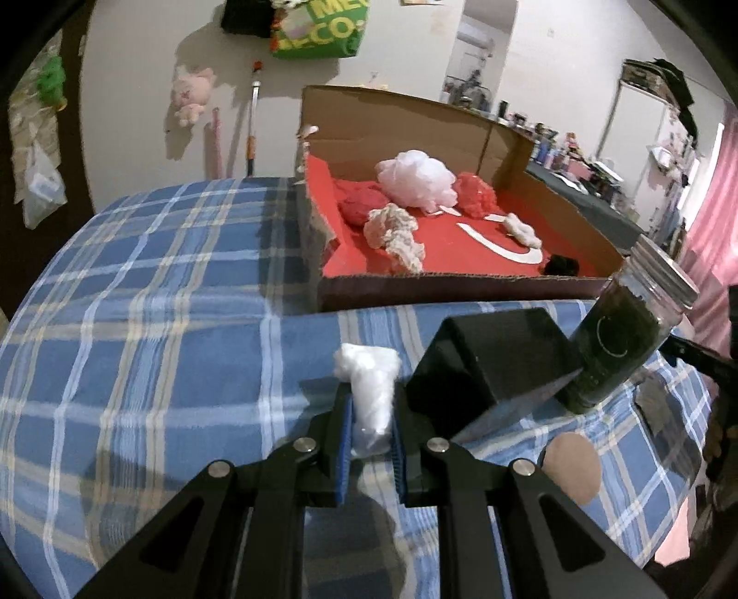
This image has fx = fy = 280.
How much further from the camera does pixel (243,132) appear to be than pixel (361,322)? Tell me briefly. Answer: In this image, pixel (243,132) is behind pixel (361,322) by roughly 747 millimeters.
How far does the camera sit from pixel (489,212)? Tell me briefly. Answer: From the viewpoint of this photo, pixel (489,212) is 354 millimeters away.
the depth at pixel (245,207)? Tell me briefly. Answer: Pixel (245,207) sits 277 millimeters from the camera.
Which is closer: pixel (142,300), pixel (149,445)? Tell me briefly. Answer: Comparing pixel (142,300) and pixel (149,445), the smaller distance from the camera belongs to pixel (149,445).
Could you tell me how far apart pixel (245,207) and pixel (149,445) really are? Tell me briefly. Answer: Taking depth into account, pixel (245,207) and pixel (149,445) are 260 millimeters apart.
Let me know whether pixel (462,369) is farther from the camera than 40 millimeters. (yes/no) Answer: Yes
